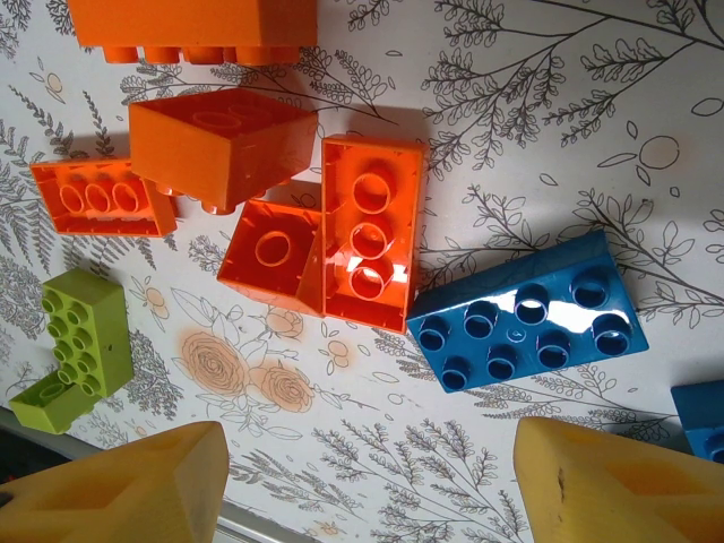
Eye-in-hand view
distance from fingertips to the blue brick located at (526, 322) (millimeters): 59
